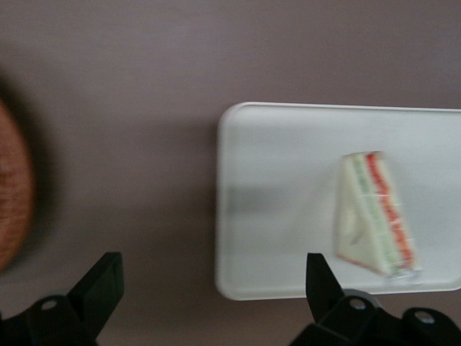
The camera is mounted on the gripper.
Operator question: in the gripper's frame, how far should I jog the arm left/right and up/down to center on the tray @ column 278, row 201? Right 0.063 metres and down 0.044 metres.
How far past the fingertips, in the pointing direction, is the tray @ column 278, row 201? 0.232 metres.
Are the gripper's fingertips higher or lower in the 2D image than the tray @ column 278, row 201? Lower.
